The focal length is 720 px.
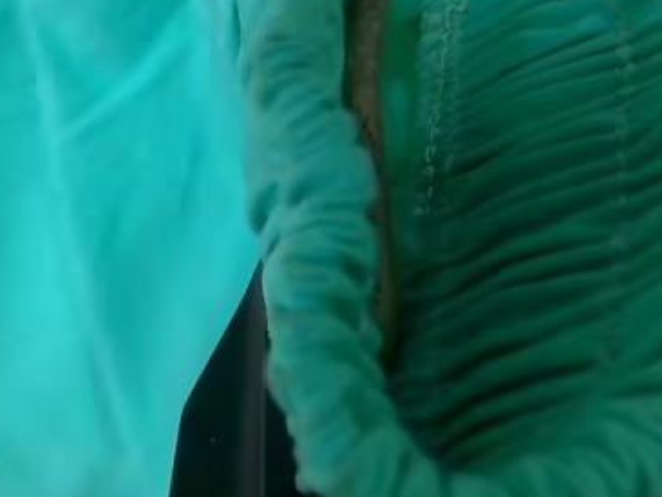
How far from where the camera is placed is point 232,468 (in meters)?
0.06

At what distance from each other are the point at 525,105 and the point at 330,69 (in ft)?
0.12

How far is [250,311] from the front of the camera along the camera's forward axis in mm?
66

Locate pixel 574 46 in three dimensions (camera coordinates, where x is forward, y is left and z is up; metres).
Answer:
(0.089, -0.030, 0.025)

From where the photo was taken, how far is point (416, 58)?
0.10 m

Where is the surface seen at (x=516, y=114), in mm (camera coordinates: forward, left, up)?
(89, -23, 17)

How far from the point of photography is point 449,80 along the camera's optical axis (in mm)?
97

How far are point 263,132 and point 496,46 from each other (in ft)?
0.15

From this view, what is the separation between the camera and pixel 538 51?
0.09 metres

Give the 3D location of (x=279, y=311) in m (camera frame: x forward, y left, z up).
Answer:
(0.064, 0.005, -0.006)

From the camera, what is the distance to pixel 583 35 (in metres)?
0.09

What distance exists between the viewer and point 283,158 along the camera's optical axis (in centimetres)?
6.1

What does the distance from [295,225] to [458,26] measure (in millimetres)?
51

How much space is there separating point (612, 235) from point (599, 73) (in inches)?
0.86

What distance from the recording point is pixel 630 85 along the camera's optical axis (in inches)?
3.27

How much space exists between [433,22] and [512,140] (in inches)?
0.97

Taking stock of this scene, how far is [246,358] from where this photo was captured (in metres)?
0.07
